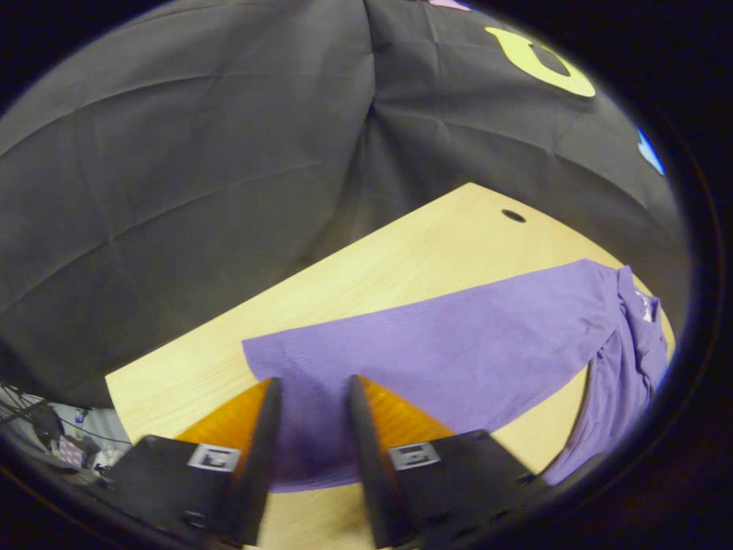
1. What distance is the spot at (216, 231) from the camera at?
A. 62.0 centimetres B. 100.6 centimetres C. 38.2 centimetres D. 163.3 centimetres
A
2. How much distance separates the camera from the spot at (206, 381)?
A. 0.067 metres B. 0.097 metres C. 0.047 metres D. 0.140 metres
D
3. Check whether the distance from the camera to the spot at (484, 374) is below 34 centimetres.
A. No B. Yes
B
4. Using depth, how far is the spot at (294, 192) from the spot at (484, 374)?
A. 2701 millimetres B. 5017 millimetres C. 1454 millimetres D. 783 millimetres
D
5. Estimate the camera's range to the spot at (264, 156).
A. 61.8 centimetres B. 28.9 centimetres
A
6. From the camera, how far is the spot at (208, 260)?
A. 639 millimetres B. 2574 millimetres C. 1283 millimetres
A
